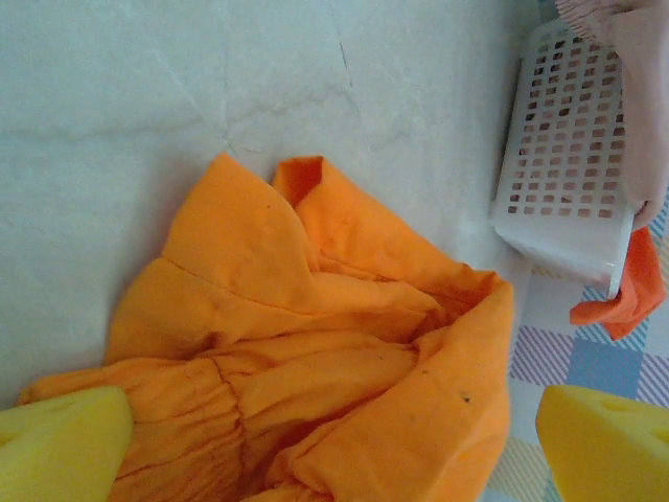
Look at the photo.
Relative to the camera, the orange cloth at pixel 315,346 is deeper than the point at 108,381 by 41 mm.
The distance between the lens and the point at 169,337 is 104 mm.
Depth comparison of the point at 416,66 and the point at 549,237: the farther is the point at 549,237.
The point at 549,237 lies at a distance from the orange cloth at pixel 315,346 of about 274 mm.
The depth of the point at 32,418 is 73 mm.
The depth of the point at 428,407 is 130 mm.
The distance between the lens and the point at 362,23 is 165 mm.
